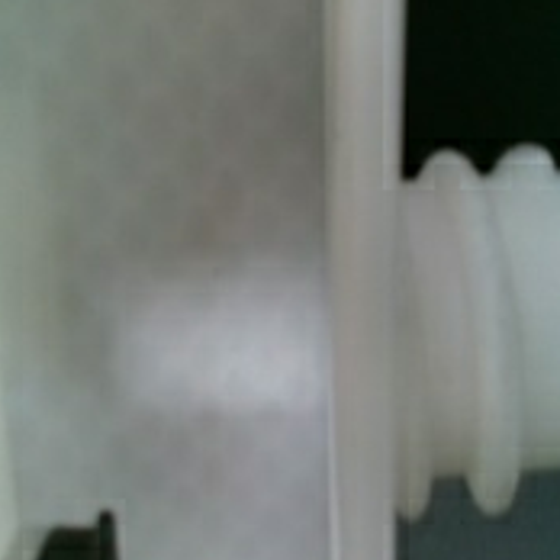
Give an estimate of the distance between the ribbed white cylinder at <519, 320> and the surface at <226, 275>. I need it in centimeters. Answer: It's about 5.1 centimeters.
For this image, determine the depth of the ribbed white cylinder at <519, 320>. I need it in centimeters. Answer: 5.0 centimeters.
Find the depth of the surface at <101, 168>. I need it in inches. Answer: Approximately 3.3 inches.
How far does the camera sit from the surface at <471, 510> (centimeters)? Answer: Roughly 9.9 centimeters.
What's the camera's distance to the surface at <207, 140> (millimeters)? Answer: The camera is 84 millimeters from the surface at <207, 140>.
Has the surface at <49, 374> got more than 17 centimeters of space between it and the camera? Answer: No
